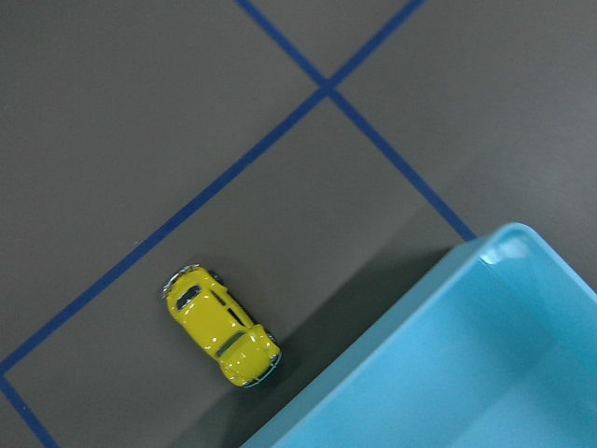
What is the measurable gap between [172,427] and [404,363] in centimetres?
20.5

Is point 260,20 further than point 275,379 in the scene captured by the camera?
Yes

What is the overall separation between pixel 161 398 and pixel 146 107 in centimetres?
25.7

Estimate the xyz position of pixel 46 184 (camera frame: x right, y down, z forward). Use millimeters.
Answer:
(-229, -34, 389)

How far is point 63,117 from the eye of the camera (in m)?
0.393

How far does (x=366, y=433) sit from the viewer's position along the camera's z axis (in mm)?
360

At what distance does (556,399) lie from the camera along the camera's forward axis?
35.8cm

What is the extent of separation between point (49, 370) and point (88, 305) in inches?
2.52

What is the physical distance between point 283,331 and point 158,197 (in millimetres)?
162

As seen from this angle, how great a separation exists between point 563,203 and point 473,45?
160 millimetres

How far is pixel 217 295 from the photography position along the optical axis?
0.346 metres

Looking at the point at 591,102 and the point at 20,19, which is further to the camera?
the point at 20,19

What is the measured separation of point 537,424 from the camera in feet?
1.173

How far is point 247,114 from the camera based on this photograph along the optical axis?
38.7 cm

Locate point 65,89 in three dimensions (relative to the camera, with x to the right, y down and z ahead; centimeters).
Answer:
(-21.4, -12.2, 39.5)

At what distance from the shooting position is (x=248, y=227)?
14.86 inches

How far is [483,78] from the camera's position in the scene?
379 millimetres

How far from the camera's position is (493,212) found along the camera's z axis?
371 millimetres

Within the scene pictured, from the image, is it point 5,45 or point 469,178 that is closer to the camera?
point 469,178

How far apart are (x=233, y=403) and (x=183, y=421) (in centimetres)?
4.6

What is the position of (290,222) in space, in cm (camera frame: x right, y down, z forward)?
(-0.7, 0.0, 37.6)
